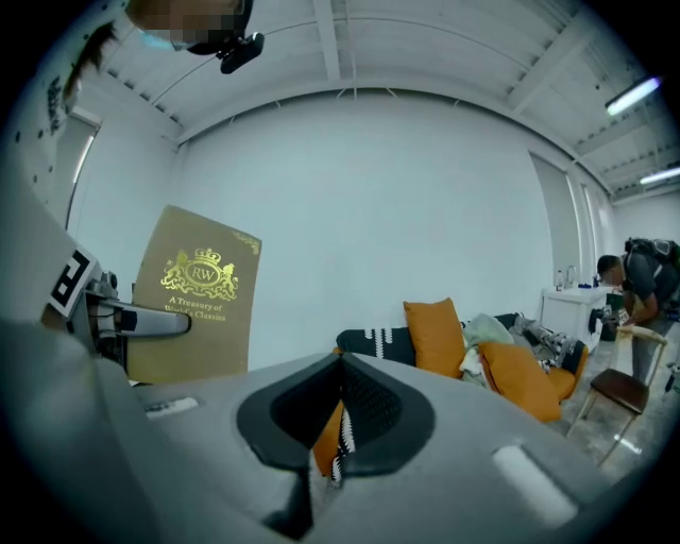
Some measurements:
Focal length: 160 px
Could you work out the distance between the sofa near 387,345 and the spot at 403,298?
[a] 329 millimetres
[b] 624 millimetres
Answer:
[a] 329 millimetres
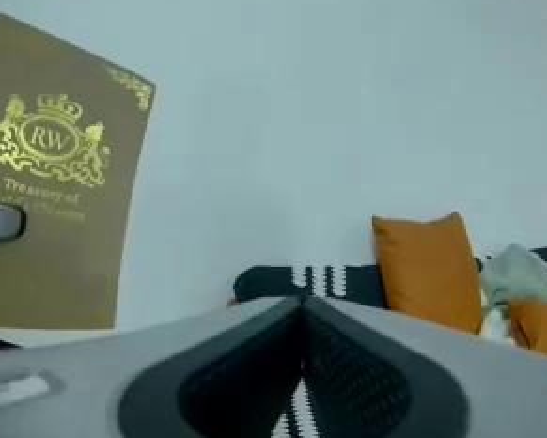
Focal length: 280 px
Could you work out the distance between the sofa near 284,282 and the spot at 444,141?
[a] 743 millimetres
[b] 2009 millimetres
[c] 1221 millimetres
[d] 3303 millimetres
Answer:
[a] 743 millimetres
